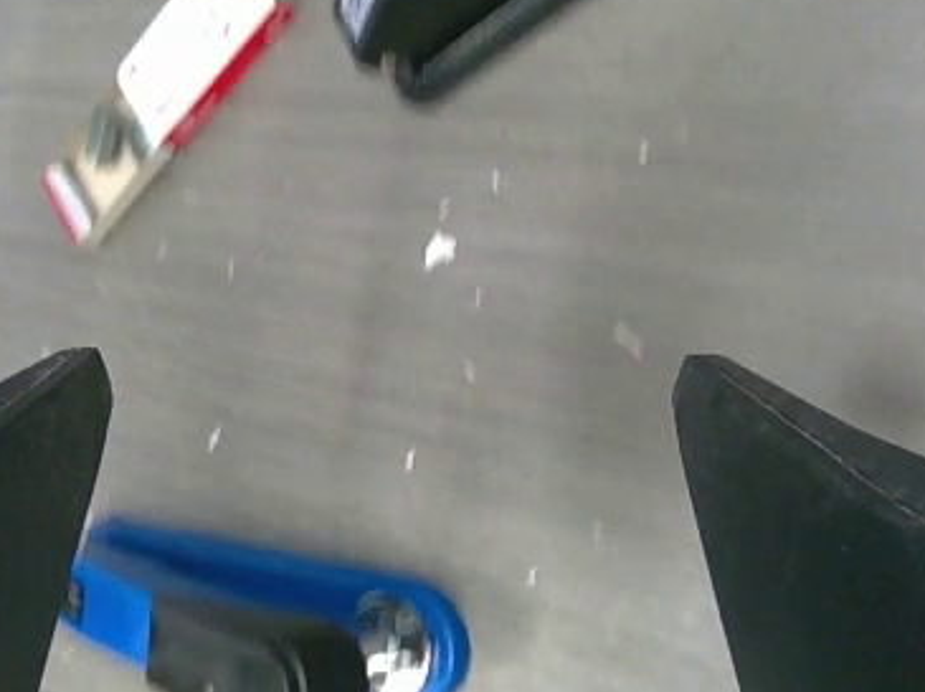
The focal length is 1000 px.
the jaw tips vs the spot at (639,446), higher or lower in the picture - higher
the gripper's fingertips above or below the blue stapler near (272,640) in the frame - above
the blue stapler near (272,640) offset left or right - 2.9 cm left
